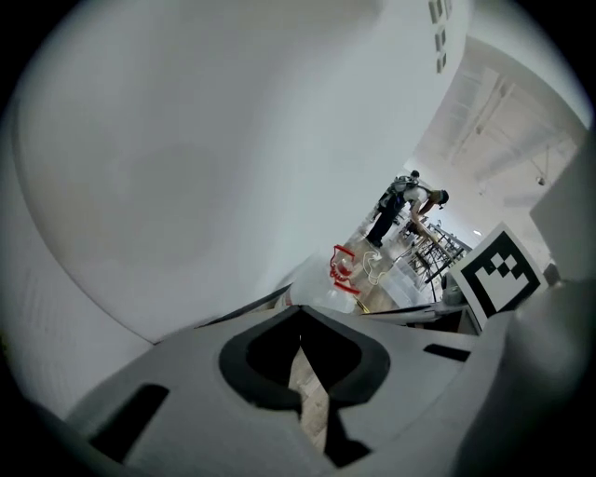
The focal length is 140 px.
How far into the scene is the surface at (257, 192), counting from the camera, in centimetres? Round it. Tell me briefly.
About 24 cm.
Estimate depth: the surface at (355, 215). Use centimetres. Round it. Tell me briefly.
Close to 72 cm.
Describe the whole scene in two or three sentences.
The view is tilted and rounded by a wide-angle lens, with grey and black gripper parts along the bottom and a big smooth whitish surface on the left. Beyond it, a person in dark trousers bends forward near some cluttered equipment. Something with bright red parts sits near the middle, and a square patterned marker is on the right.
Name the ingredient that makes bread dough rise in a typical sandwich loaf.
Yeast.
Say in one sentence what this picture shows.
A fisheye view past a gripper shows a large pale surface filling much of the frame, with a person leaning over in a bright room in the background.
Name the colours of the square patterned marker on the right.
Black and white.
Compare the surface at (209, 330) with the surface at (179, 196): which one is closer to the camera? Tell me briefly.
the surface at (209, 330)
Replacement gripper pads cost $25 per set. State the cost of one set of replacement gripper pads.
$25
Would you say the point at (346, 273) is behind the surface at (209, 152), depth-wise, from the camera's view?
Yes
